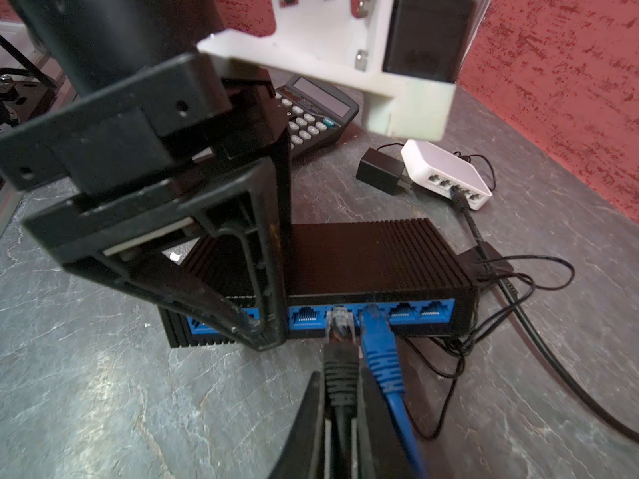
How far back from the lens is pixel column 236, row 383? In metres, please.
0.173 metres.
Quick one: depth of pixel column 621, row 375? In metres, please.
0.212 metres.
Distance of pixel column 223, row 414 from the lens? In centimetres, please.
16.2 centimetres.
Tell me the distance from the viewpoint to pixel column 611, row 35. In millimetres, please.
381 millimetres.
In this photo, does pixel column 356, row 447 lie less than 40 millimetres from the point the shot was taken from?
No.
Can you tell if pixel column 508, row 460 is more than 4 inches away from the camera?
Yes.
